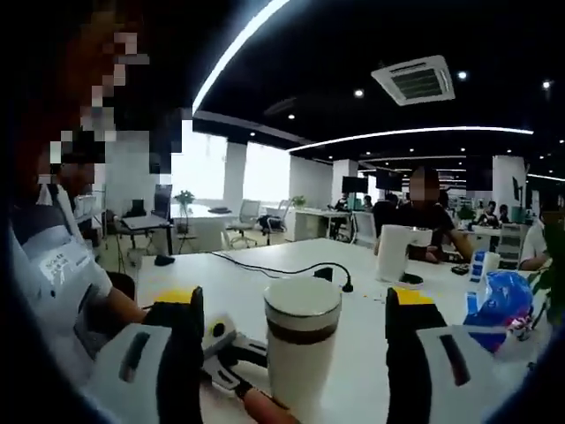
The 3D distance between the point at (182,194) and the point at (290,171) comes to 376 centimetres.
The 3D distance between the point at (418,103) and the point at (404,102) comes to 76 centimetres.
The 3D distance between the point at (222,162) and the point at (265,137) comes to 156 centimetres.
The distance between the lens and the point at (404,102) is 212 centimetres.
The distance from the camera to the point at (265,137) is 545 centimetres.
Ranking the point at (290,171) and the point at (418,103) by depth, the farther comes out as the point at (290,171).
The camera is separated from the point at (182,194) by 284 centimetres.
